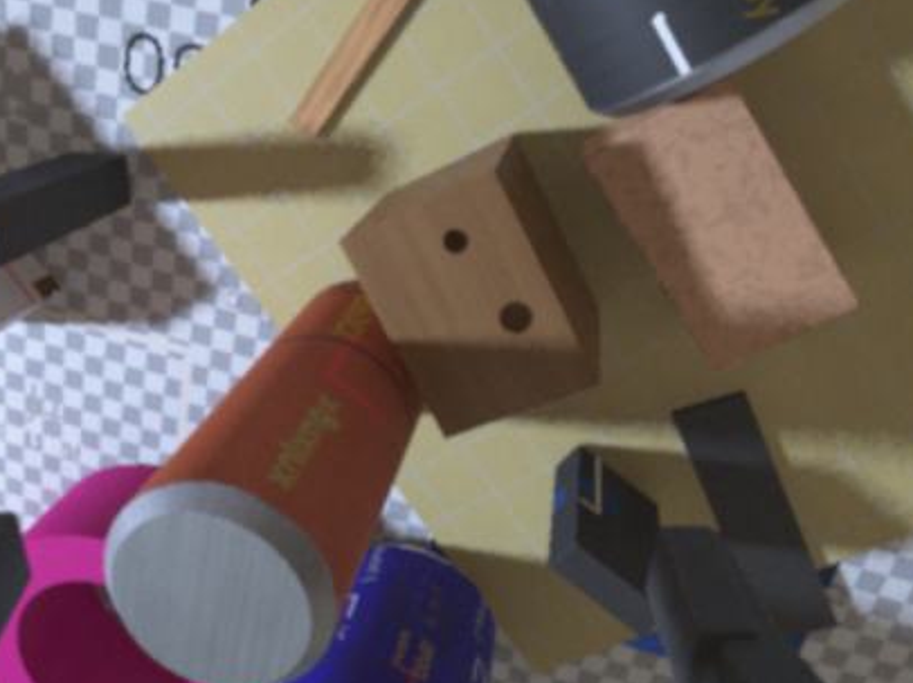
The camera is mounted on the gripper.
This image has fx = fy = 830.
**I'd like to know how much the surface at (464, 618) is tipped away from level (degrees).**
about 90 deg

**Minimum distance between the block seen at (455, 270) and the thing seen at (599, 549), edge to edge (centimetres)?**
about 4.3 centimetres

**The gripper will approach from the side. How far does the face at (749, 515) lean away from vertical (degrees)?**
about 90 deg

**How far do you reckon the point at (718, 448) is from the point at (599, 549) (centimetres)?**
about 6.3 centimetres

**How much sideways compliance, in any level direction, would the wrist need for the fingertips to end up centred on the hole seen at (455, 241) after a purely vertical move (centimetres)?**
about 2.5 centimetres

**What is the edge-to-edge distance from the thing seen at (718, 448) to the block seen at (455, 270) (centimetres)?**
about 4.3 centimetres

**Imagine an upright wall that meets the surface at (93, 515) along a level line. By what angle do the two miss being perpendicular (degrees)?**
about 90 deg

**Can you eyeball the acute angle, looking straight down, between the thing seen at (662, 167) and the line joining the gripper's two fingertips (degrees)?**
about 55 deg

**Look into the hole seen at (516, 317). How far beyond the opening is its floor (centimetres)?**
about 0.6 centimetres

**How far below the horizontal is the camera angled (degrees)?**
about 64 deg

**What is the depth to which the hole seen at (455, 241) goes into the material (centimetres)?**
about 0.7 centimetres

